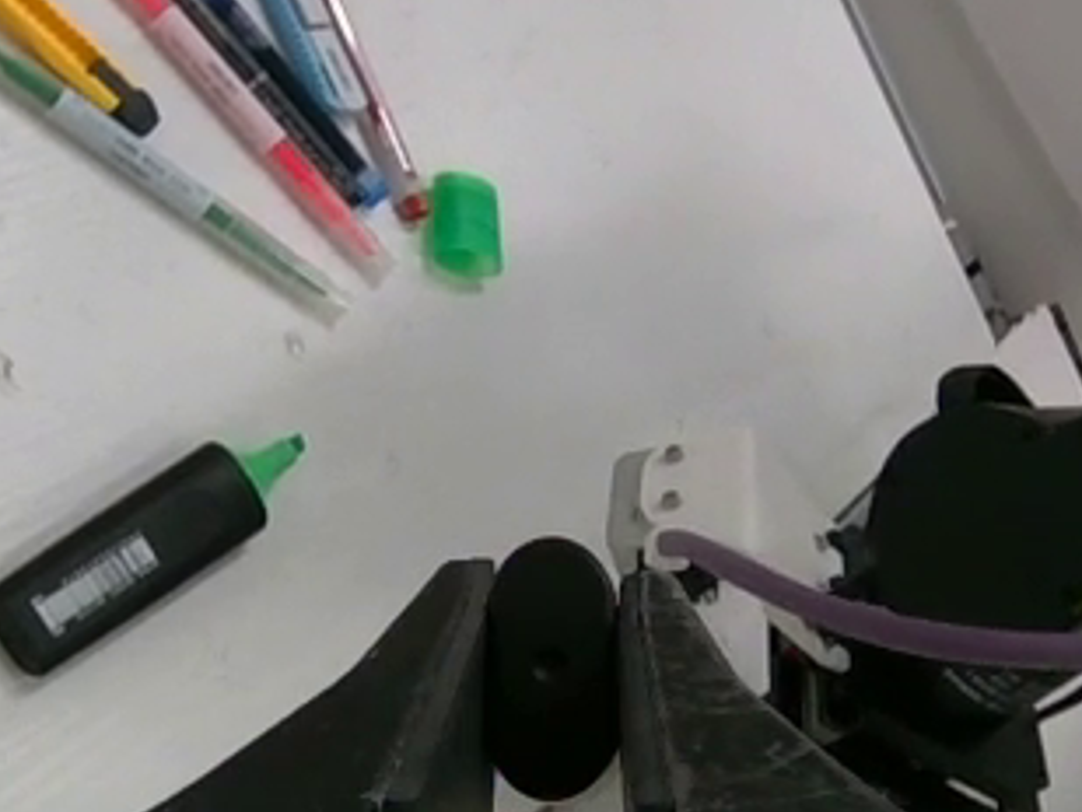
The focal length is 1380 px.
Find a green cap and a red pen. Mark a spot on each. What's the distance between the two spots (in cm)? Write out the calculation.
Green cap: pixel (467, 204), depth ≈ 46.1 cm
Red pen: pixel (397, 162), depth ≈ 45.1 cm
Offset in the image plane ≈ 2.5 cm
Depth offset = 46.1 − 45.1 = 1.0 cm
Straight-line distance = √(offset in the image plane² + depth offset²) = √(2.5² + 1.0²) = 2.7 cm
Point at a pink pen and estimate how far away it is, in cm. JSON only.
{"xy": [257, 127], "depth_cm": 40.9}
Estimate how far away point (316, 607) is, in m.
0.385
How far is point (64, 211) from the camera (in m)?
0.361
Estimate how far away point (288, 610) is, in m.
0.377
